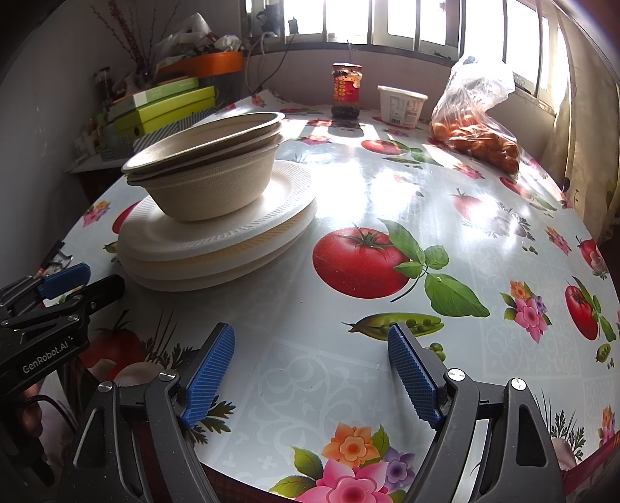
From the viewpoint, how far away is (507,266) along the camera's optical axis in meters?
0.154

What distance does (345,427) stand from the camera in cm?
8.8

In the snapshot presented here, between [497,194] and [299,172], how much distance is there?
10.88 inches

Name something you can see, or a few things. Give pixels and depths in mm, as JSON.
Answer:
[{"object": "table", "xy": [388, 186], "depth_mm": 233}]

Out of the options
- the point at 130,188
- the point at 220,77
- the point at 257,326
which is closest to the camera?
the point at 257,326

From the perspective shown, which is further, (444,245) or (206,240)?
(444,245)

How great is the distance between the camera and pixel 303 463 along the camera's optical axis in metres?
0.076

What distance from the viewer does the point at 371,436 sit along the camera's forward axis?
0.084m

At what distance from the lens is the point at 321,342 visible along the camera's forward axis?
0.119m

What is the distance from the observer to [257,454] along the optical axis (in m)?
0.078

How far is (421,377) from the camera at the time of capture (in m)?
0.072

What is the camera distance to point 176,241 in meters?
0.144

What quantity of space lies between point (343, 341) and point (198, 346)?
8.0 cm

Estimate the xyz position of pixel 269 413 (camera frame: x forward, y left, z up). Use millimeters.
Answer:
(93, 18, -69)

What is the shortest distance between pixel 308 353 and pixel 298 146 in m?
0.299

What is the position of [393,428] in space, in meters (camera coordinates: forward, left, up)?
(0.086, -0.039, -0.076)

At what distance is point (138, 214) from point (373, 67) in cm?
71.7

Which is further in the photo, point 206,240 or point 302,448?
point 206,240
